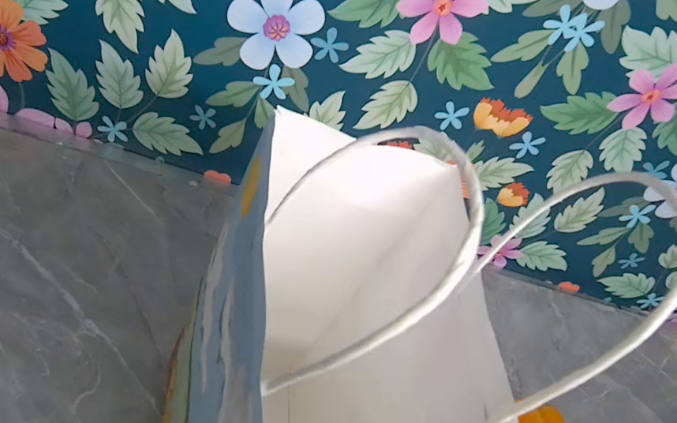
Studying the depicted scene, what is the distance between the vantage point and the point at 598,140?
605mm

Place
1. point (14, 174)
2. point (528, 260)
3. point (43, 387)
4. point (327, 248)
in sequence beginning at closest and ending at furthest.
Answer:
point (327, 248)
point (43, 387)
point (14, 174)
point (528, 260)

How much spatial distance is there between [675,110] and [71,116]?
2.056ft

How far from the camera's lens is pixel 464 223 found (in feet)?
0.903

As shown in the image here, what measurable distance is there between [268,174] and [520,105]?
0.406 m

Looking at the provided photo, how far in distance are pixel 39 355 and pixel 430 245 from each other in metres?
0.317

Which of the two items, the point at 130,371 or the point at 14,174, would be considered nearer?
the point at 130,371

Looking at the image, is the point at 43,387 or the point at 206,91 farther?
the point at 206,91

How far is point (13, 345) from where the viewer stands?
1.279 ft

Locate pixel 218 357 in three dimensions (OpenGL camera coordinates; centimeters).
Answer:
(-5.5, -6.1, -23.1)

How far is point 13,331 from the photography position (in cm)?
39.5

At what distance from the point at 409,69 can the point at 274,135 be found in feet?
1.023

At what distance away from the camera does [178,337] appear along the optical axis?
1.402ft

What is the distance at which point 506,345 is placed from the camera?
0.636 m

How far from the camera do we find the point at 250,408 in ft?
0.580

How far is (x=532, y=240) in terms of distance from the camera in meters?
0.711

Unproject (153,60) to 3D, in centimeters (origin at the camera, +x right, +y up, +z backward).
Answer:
(-18.5, 13.8, -50.5)

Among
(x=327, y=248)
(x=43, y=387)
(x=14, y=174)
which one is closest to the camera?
(x=327, y=248)

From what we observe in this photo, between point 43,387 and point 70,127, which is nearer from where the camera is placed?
point 43,387

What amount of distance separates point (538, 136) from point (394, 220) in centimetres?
33.6

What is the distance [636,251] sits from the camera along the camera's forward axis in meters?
0.730

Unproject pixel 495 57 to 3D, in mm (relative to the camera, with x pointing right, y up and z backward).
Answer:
(143, 136, -528)

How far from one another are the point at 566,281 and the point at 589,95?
29.2cm
